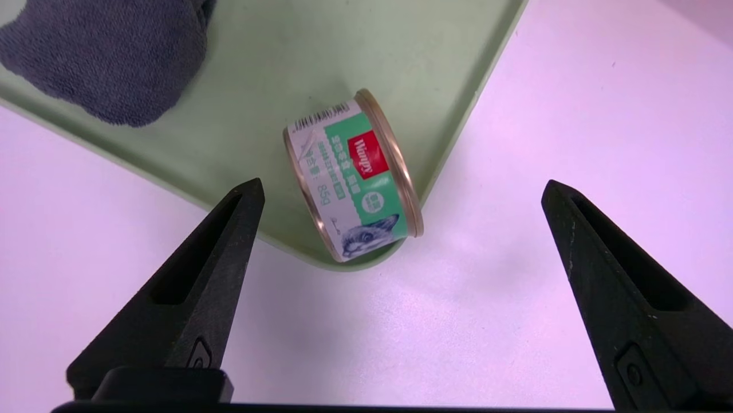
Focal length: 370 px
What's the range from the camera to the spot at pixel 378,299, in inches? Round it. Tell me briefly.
Its depth is about 8 inches.
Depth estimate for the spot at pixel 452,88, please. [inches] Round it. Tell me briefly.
8 inches from the camera.
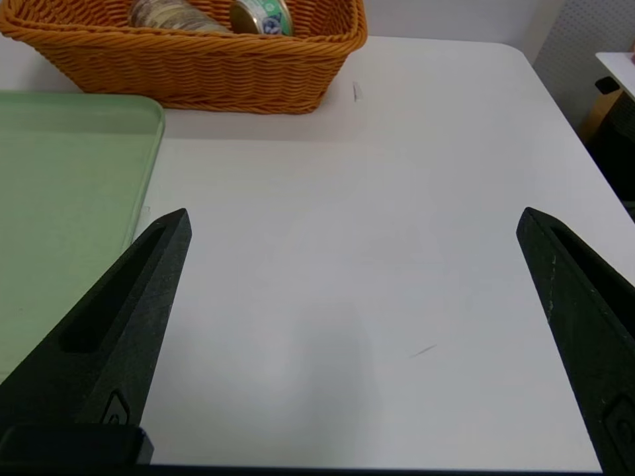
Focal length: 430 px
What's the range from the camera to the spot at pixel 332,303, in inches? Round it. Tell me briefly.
Its depth is about 11 inches.
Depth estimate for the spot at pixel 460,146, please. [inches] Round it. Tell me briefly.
16 inches from the camera.
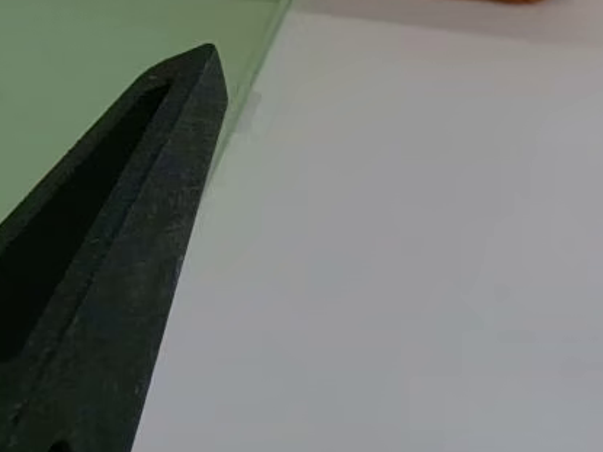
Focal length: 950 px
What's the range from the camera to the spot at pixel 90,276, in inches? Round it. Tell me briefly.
Its depth is about 4 inches.
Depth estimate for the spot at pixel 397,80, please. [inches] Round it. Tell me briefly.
18 inches from the camera.
